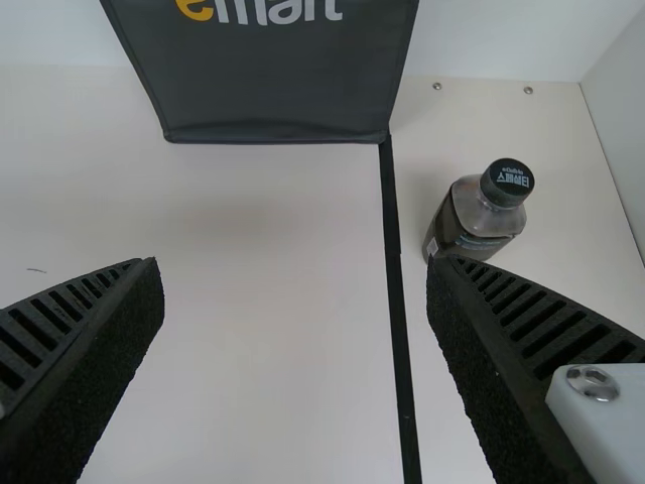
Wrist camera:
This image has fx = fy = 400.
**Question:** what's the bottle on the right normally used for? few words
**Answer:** Holding a drink

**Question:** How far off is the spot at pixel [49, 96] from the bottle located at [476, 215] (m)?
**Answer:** 0.583 meters

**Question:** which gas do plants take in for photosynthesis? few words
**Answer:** Carbon dioxide

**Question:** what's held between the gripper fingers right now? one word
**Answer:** Nothing

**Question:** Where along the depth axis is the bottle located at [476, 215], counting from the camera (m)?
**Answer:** 0.352 meters

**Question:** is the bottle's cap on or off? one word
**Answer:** On

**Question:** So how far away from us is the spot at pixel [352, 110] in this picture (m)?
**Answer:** 0.483 meters

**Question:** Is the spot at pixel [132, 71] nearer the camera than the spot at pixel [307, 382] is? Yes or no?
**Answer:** No

